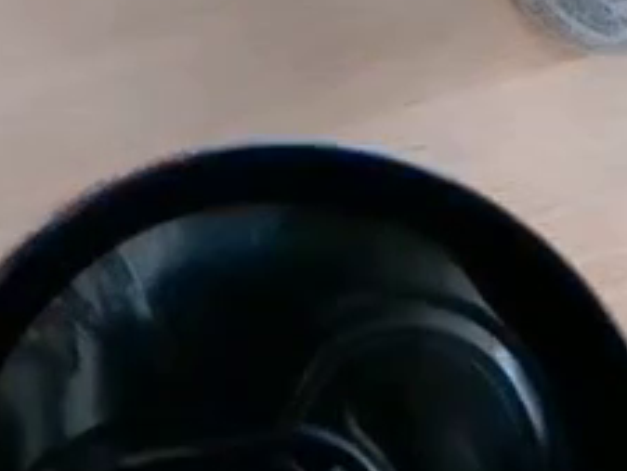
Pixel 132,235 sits 7.6cm from the camera.
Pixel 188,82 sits 21.6cm from the camera.
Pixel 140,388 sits 7.4cm from the camera.
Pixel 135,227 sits 7.6cm from the camera.
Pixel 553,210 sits 23.0cm from the camera.
